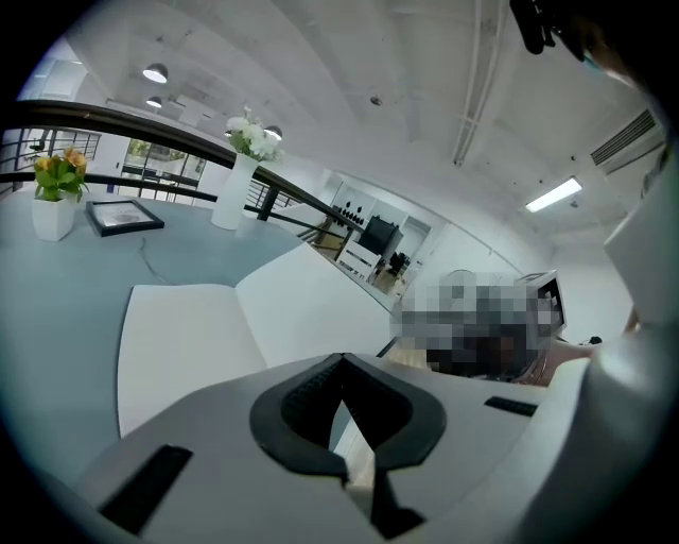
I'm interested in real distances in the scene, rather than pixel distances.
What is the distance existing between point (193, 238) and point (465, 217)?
389.7 centimetres

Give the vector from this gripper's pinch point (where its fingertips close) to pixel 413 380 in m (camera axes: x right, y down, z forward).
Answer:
(0.026, -0.004, -0.048)

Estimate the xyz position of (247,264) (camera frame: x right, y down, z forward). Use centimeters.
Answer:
(-20.7, -2.2, 33.5)

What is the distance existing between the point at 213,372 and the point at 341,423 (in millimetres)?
140

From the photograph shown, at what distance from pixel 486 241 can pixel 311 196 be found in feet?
11.411

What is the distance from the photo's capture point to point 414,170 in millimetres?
2942

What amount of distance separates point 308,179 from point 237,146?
4.432m

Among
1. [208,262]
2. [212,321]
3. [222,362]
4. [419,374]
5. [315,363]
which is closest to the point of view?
[419,374]

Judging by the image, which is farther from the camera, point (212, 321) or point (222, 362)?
point (212, 321)

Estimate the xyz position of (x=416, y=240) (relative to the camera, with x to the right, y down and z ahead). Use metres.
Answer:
(2.184, -0.939, 4.220)

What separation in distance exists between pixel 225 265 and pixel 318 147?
4761 mm

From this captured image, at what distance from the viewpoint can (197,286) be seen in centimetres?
18.9

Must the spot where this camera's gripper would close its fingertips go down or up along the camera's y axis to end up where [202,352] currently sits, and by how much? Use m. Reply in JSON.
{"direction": "down", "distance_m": 0.024}

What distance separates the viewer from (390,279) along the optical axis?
14.176 ft

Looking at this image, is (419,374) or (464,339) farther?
(464,339)

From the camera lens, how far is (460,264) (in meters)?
2.803

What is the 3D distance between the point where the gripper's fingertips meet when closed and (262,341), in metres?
0.124

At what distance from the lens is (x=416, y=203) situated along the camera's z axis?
3027mm

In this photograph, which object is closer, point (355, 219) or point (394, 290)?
point (394, 290)

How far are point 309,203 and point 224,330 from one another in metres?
1.181

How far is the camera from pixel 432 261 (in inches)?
120.64

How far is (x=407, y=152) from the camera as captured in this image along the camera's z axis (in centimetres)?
292.1

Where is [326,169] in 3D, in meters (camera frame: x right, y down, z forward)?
(-0.347, -2.839, 3.899)

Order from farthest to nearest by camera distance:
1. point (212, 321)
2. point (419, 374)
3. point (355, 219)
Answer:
1. point (355, 219)
2. point (212, 321)
3. point (419, 374)

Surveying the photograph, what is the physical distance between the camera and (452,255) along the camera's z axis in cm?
287.9

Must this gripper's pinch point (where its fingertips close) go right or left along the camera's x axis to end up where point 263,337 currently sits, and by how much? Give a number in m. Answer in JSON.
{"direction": "left", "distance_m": 0.101}

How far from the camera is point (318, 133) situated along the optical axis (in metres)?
3.538
